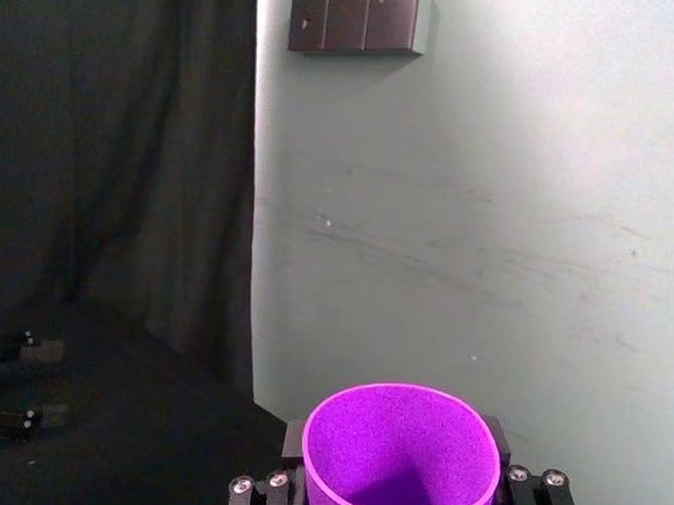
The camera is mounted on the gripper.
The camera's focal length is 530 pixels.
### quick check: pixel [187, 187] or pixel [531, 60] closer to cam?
Pixel [531, 60] is nearer the lens.

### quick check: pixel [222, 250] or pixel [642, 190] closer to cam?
Pixel [642, 190] is nearer the lens.

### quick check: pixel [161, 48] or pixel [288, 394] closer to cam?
Pixel [161, 48] is nearer the lens.

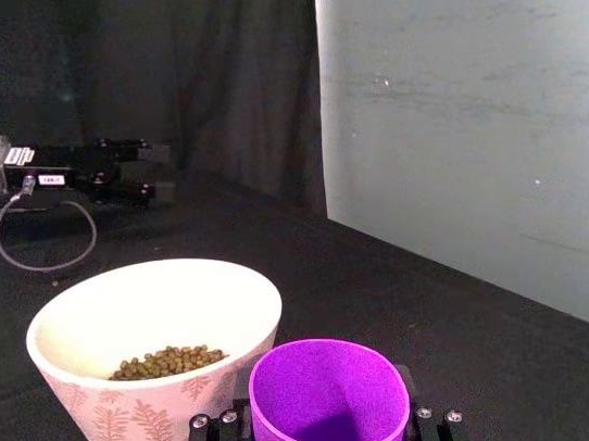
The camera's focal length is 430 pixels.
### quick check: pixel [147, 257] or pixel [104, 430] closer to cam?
Pixel [104, 430] is nearer the lens.

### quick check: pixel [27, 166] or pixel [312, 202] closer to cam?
Pixel [27, 166] is nearer the lens.

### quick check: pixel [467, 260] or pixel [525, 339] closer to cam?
Pixel [525, 339] is nearer the lens.

